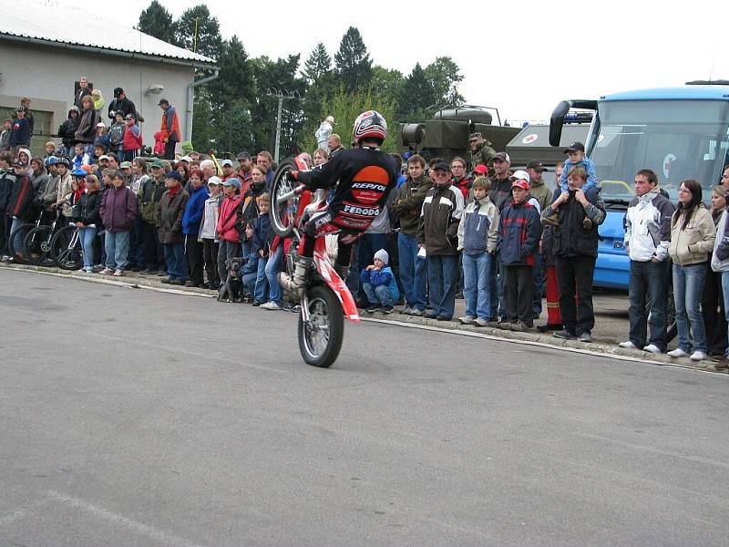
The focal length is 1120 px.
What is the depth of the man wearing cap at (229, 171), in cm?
1900.0
